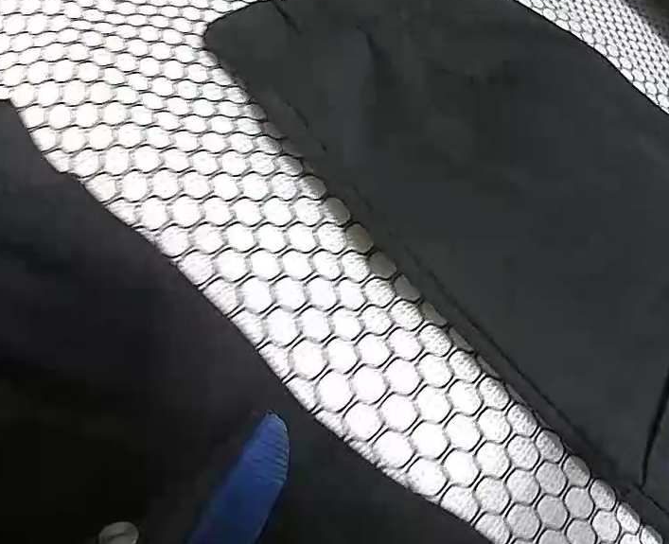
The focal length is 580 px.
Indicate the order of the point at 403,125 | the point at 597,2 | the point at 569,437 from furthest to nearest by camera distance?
1. the point at 597,2
2. the point at 403,125
3. the point at 569,437

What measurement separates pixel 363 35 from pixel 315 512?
0.183m

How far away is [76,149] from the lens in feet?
0.574

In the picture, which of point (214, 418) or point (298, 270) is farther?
point (298, 270)

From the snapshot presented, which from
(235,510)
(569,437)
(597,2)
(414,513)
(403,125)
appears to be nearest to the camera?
(235,510)

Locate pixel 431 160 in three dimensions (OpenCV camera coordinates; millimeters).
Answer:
(33, -39, 195)

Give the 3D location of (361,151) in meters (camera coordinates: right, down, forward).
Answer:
(0.008, -0.039, 0.188)

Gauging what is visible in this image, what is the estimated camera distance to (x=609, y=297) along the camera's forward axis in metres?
0.189

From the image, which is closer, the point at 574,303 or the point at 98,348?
the point at 98,348

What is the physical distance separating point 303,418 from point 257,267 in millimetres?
53

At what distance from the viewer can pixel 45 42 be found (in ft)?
0.644

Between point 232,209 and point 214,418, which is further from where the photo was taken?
point 232,209

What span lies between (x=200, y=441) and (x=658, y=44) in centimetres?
43.2

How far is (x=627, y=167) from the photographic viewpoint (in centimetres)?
23.2

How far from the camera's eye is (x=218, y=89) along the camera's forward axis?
0.680ft

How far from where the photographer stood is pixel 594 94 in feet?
0.838

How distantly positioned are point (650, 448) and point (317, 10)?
213 mm

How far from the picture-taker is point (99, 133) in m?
0.181

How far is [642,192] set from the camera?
227 millimetres

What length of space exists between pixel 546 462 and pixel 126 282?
125mm

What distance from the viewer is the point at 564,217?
0.668 ft

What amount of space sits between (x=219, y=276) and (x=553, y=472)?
112 mm

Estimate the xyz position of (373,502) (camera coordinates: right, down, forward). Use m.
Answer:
(0.007, 0.050, 0.119)
